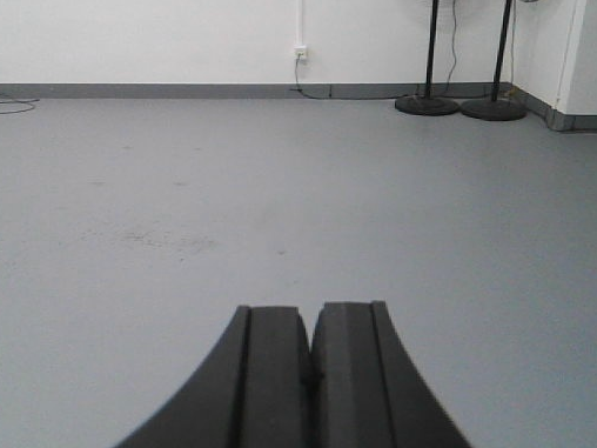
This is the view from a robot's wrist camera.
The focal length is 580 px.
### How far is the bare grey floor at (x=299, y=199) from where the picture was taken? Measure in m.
Approximately 2.34 meters.

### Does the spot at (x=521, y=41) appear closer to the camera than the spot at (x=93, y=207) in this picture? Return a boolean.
False

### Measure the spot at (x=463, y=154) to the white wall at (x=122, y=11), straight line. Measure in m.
Approximately 2.19 meters.

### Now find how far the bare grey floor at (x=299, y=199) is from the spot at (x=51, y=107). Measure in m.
Approximately 1.96 meters.

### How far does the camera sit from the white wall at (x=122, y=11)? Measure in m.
Approximately 3.48 meters.

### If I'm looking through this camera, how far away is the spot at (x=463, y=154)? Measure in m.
Approximately 2.82 meters.

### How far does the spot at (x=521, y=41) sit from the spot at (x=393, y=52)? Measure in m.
Approximately 0.78 meters.

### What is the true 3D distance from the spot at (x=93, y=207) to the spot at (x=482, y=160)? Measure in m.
Approximately 1.76 meters.

